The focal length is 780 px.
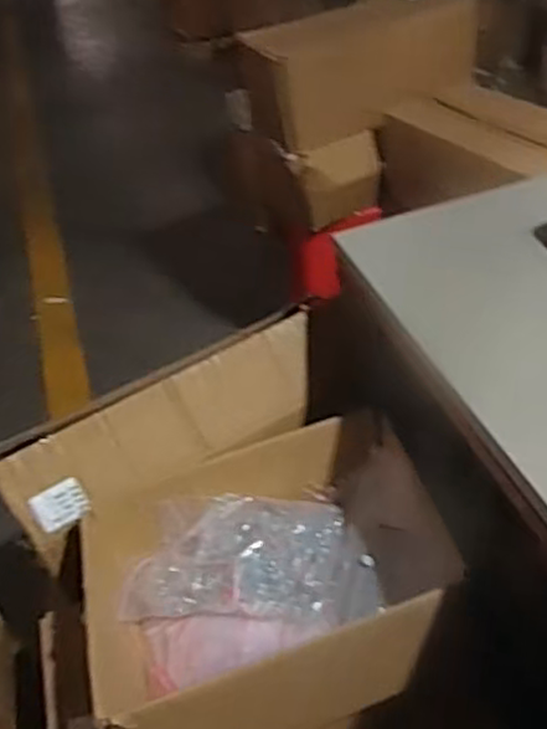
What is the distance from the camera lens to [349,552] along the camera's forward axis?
76.8 centimetres

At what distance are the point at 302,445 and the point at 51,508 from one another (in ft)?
0.86

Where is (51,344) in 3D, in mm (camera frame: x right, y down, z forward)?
(-553, -47, 2098)

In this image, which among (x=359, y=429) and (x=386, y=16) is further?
(x=386, y=16)

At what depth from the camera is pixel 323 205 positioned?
1430 millimetres

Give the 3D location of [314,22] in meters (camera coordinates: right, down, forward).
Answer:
(0.075, -0.565, 1.315)

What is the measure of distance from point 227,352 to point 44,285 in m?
1.70

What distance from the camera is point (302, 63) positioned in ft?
4.39

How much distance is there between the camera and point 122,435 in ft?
2.82

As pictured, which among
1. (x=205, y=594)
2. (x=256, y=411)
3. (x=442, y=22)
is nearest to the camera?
(x=205, y=594)

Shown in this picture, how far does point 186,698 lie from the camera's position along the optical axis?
0.63 metres

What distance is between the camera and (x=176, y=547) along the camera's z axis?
80.4 cm

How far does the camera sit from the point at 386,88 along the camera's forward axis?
1342mm

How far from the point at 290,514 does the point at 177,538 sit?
4.62 inches

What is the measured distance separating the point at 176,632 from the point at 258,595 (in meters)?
0.09

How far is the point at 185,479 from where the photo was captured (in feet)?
2.64

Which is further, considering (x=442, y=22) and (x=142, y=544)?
(x=442, y=22)

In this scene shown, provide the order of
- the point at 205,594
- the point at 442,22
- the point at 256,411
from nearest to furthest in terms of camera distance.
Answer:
the point at 205,594 < the point at 256,411 < the point at 442,22

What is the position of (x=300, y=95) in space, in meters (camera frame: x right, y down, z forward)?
(0.054, -0.460, 1.358)

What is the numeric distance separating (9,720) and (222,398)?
44.1 cm

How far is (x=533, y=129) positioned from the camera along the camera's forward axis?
48.24 inches

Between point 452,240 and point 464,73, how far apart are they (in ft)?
2.26
